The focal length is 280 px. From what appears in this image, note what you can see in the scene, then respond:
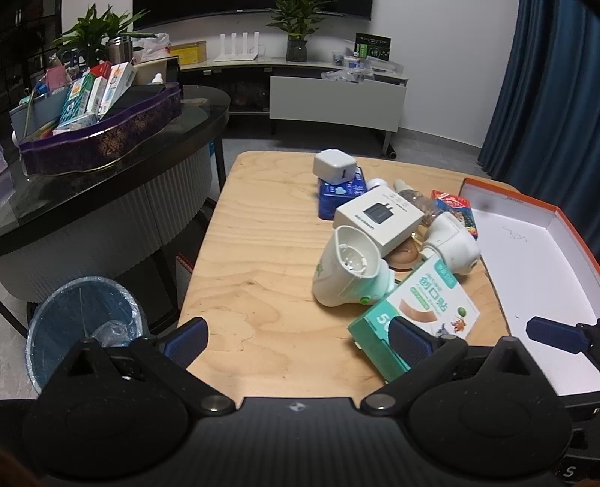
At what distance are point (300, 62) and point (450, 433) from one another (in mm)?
1427

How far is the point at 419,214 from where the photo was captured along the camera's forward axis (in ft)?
0.827

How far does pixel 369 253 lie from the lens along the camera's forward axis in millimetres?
210

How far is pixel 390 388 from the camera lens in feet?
0.216

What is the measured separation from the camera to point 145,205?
0.396 meters

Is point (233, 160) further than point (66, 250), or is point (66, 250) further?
point (233, 160)

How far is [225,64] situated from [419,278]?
1.319 meters

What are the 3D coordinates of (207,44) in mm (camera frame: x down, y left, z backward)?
(-1207, 520, -1185)

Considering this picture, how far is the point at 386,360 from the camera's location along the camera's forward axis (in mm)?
166

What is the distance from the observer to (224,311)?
21.9cm

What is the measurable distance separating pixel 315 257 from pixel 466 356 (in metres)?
0.198

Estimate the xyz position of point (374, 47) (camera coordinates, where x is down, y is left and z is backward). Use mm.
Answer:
(-1100, -399, -1127)

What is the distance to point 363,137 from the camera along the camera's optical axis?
1454 mm

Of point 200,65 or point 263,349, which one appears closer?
point 263,349

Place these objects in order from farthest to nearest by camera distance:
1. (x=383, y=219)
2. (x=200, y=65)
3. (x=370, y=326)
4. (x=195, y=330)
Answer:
(x=200, y=65) → (x=383, y=219) → (x=370, y=326) → (x=195, y=330)

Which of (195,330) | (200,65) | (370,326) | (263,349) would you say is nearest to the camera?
(195,330)

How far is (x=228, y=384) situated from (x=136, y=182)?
0.881ft

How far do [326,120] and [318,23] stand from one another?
635 mm

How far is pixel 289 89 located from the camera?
3.432ft

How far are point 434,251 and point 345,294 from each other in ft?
0.330

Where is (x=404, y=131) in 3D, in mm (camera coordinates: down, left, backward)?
(-783, -667, -1541)

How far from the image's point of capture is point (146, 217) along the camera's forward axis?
407 millimetres

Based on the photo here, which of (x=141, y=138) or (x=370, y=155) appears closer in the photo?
(x=141, y=138)
